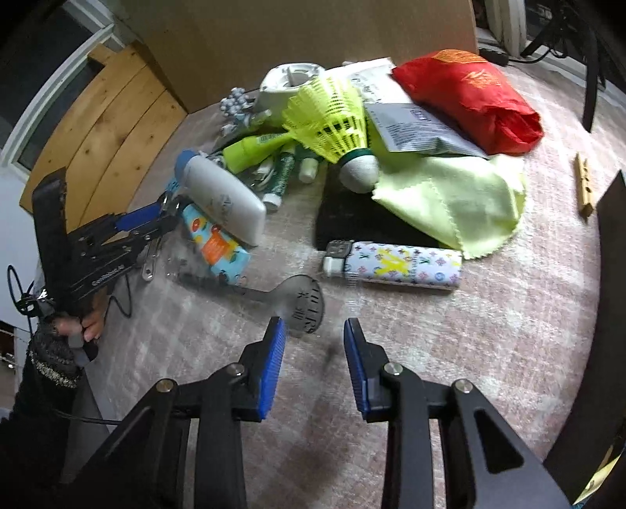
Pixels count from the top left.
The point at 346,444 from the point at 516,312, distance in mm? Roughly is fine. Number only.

125

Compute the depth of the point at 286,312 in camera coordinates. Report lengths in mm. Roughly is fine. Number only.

143

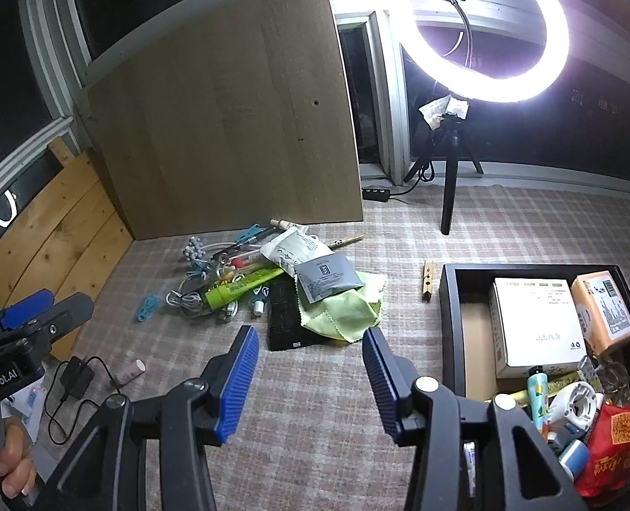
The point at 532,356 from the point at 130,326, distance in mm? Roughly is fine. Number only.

591

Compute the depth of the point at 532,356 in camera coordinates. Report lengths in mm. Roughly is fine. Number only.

209

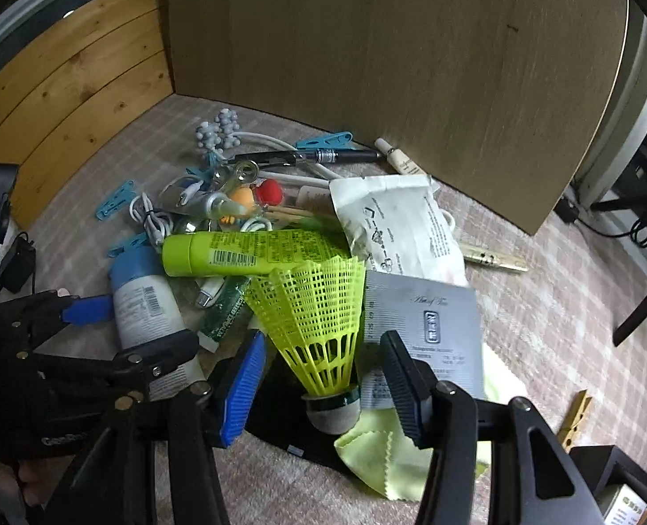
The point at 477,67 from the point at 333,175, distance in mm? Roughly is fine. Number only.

145

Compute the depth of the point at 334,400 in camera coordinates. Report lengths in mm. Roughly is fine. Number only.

106

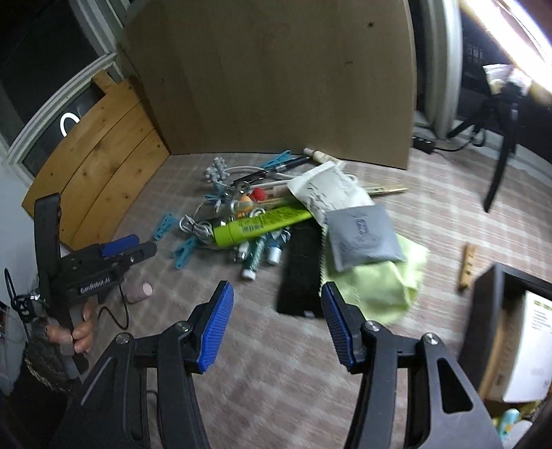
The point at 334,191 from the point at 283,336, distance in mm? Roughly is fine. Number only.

174

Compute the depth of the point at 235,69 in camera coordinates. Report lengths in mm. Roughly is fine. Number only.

263

